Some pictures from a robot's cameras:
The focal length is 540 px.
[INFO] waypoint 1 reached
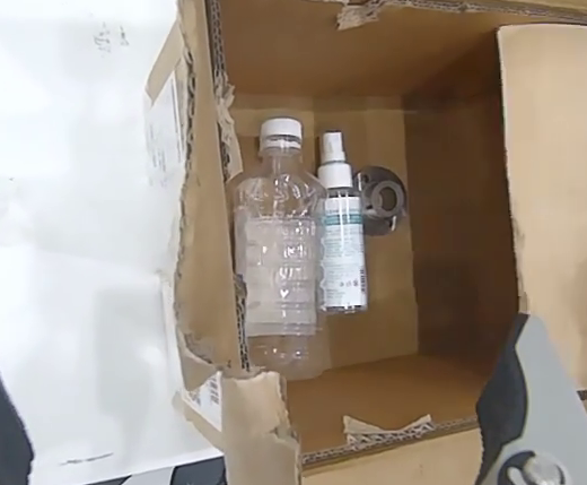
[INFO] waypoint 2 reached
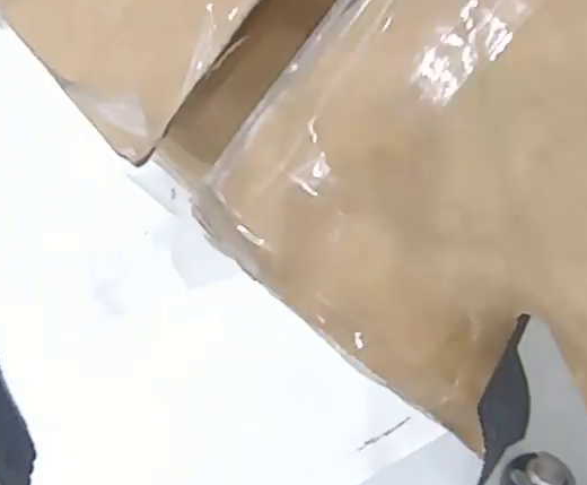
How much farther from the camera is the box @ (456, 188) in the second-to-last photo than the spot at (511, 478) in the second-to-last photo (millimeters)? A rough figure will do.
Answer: About 388 mm further away.
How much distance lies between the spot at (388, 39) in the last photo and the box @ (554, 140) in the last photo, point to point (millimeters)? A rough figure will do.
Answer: Around 45 mm, point to point.
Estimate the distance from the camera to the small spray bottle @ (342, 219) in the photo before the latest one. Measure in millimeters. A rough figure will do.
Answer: That's 395 mm.
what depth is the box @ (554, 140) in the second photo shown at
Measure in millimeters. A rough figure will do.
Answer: The box @ (554, 140) in the second photo shown sits about 129 mm away.
